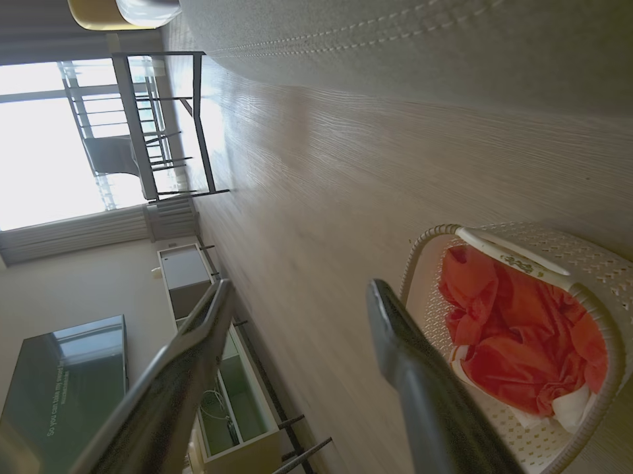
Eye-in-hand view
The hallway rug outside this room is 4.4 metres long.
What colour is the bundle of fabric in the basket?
The fabric is mostly bright red-orange.

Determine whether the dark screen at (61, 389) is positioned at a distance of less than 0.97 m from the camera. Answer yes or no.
No

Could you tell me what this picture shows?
It is a sideways view of a living room with a wood-look floor, a wall-mounted screen, a low cabinet, a table by a bright window, and a basket holding bright cloth, with two gripper fingers in front.

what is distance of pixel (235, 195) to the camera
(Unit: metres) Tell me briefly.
I'd say 1.7 m.

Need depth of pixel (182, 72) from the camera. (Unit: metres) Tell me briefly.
Somewhere near 2.1 m.

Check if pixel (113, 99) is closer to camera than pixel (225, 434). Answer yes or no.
No

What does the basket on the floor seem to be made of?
Woven-look plastic

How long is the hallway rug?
The hallway rug is 4.4 metres long.

